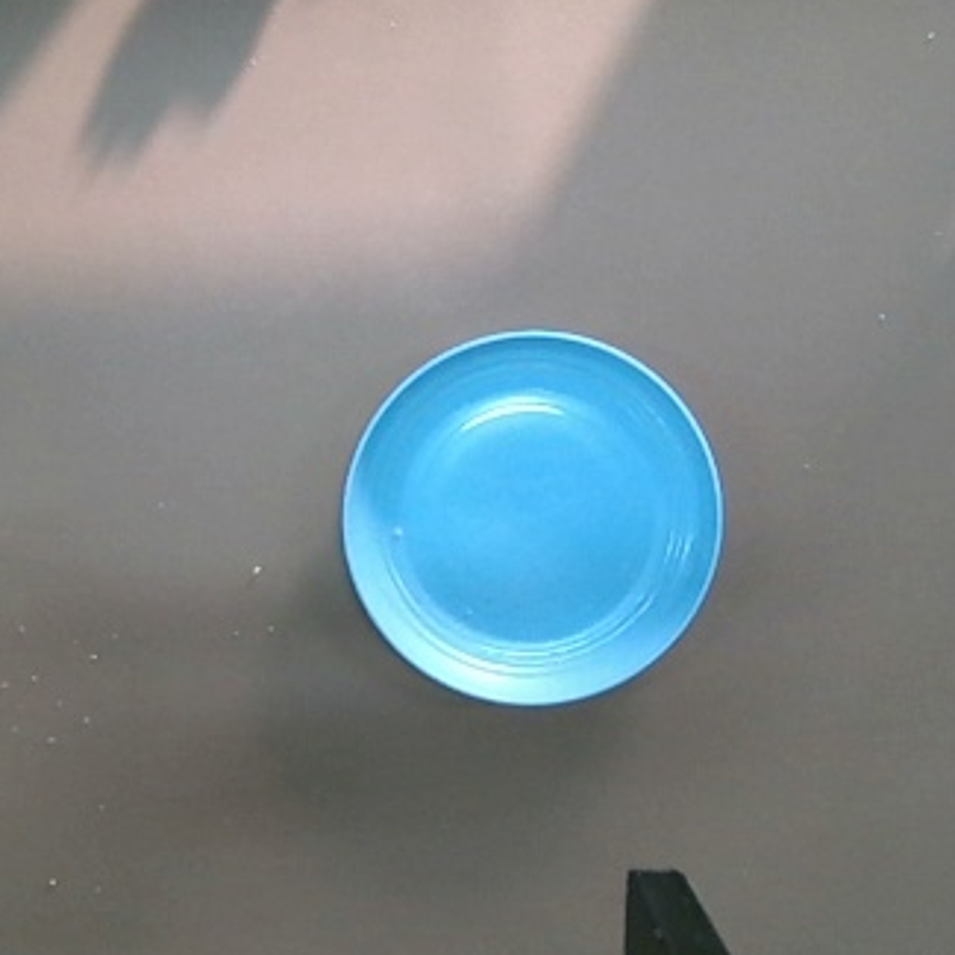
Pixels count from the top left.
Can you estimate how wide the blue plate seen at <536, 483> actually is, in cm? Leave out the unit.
19.8

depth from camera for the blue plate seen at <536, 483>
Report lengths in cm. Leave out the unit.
61.5

